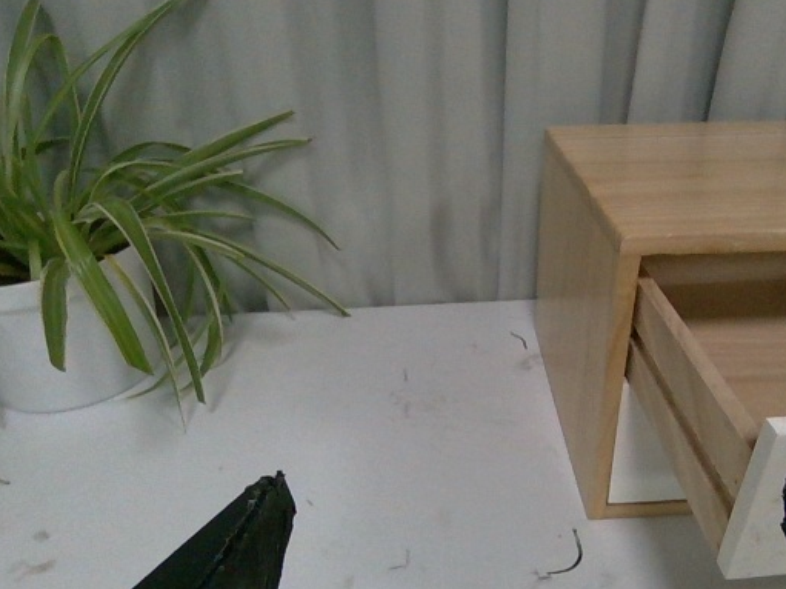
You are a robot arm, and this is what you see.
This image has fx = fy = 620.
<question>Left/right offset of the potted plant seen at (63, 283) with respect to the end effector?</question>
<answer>left: 29.4 centimeters</answer>
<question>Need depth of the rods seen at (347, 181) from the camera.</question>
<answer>I can't tell, because I don't see any rods.</answer>
